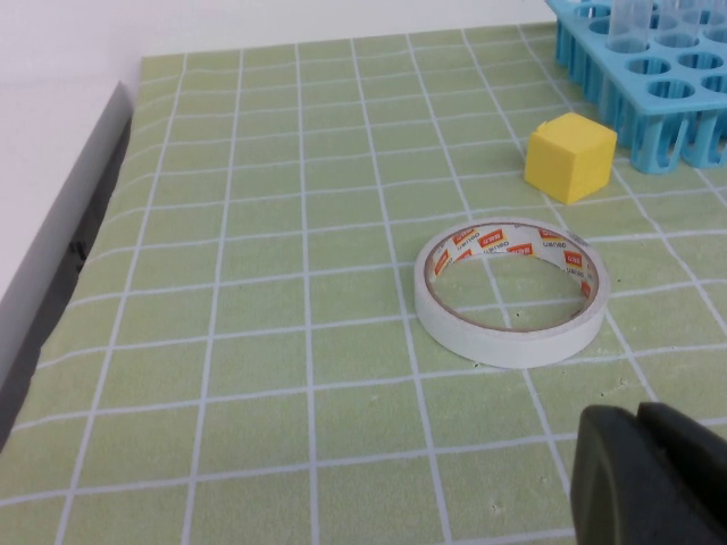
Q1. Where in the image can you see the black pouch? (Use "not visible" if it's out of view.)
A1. not visible

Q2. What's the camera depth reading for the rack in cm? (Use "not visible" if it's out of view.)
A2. 42cm.

